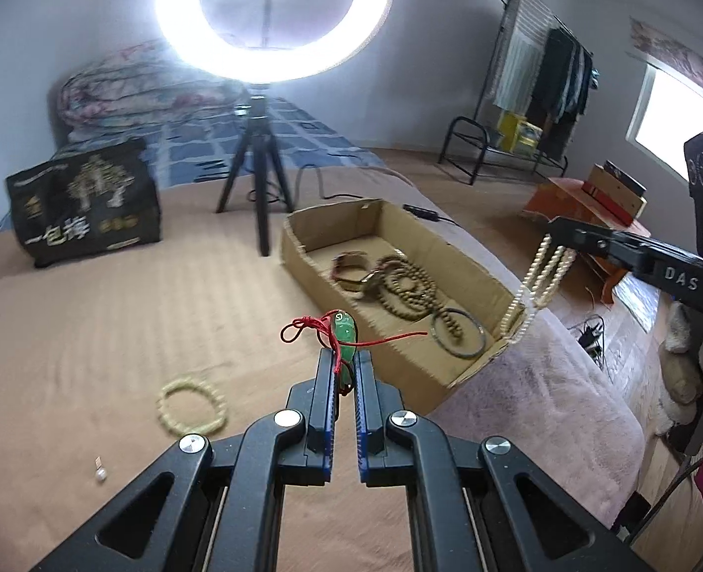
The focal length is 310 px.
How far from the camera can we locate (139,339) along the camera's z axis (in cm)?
25.1

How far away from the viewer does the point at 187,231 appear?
39.0 centimetres

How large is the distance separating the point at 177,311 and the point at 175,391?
9.7cm

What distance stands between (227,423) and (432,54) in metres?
2.189

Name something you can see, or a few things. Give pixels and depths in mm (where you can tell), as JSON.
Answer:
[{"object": "green pendant", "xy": [344, 333], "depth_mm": 122}, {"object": "pearl strand", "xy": [538, 283]}, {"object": "cardboard box", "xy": [471, 265], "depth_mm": 353}]

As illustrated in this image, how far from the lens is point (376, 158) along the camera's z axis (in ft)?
2.548

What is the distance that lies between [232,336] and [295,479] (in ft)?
0.790

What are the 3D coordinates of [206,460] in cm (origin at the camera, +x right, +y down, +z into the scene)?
(-3.6, 4.4, 6.2)

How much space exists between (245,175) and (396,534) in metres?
0.599

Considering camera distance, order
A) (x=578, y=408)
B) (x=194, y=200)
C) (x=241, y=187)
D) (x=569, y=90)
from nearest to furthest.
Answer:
1. (x=578, y=408)
2. (x=194, y=200)
3. (x=241, y=187)
4. (x=569, y=90)

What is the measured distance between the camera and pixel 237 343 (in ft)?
0.916

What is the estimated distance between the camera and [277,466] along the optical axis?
6.5 cm

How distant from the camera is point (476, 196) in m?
1.631

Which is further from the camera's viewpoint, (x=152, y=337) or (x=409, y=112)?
(x=409, y=112)

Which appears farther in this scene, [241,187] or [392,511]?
[241,187]

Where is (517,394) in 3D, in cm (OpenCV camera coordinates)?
(18.8, 12.2, 29.3)

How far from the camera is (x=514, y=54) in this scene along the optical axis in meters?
1.308

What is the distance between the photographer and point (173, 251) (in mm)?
354
